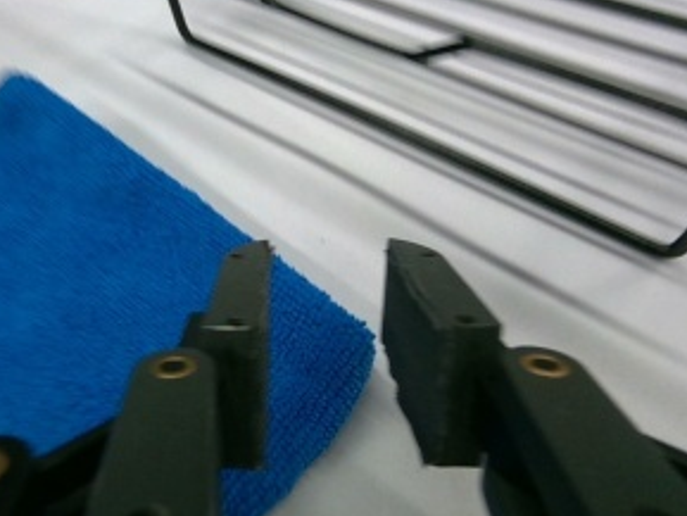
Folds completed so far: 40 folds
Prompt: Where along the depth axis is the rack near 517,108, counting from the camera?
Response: ~0.188 metres.

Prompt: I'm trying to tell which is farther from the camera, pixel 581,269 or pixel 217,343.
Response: Pixel 581,269.

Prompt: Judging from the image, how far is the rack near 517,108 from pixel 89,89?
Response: ~0.168 metres.

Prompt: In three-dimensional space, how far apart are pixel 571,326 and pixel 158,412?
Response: ~0.116 metres.

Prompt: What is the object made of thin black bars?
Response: A wire rack

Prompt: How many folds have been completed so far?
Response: 40 folds

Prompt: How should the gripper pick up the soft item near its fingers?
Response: Pinch it by the corner

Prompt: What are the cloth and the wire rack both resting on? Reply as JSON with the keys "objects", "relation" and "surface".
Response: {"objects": ["cloth", "wire rack"], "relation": "on", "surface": "white surface"}

